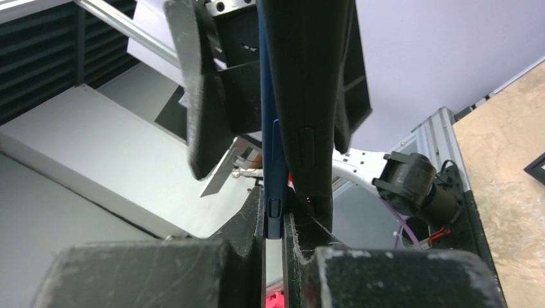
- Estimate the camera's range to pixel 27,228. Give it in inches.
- Roughly 82.6 inches.
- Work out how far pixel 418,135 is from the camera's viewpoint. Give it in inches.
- Roughly 27.1 inches.
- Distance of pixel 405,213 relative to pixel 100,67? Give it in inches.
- Roughly 128.9 inches.
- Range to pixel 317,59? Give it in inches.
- Roughly 2.6 inches.
